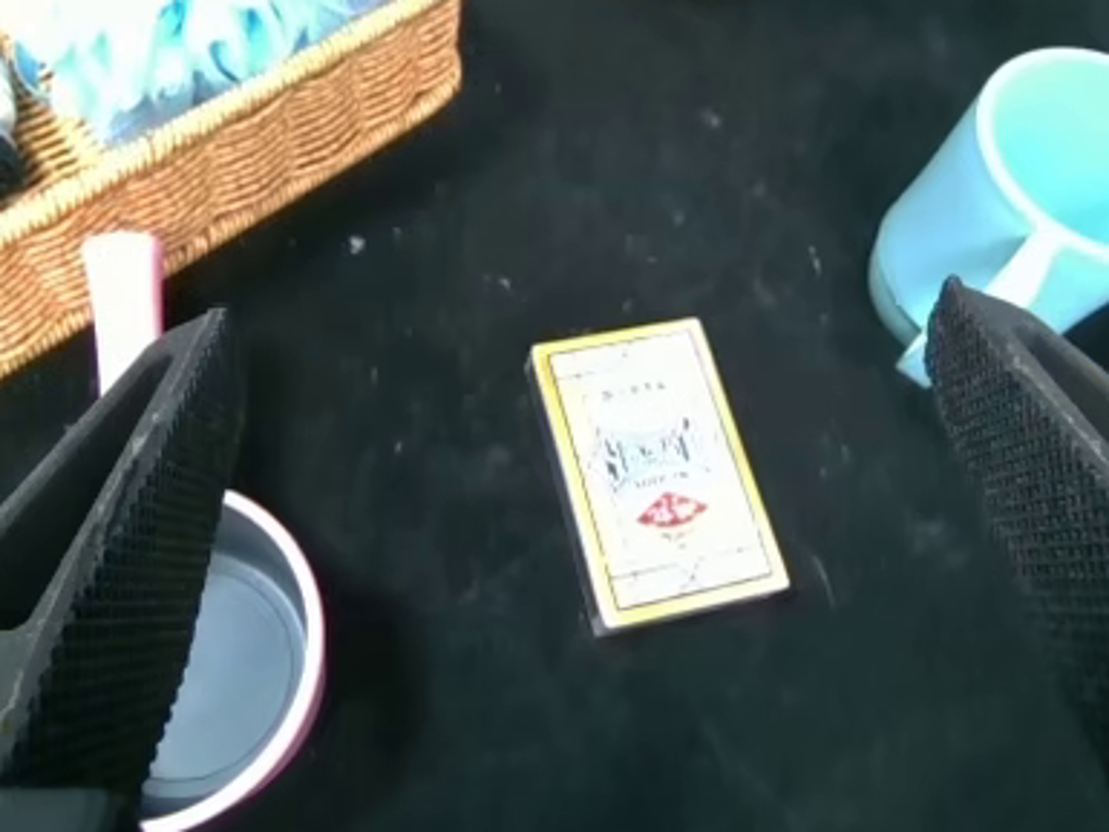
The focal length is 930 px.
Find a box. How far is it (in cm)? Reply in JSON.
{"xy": [658, 470], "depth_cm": 30.4}
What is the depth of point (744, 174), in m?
0.384
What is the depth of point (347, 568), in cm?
29.7
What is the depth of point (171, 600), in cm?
9.7
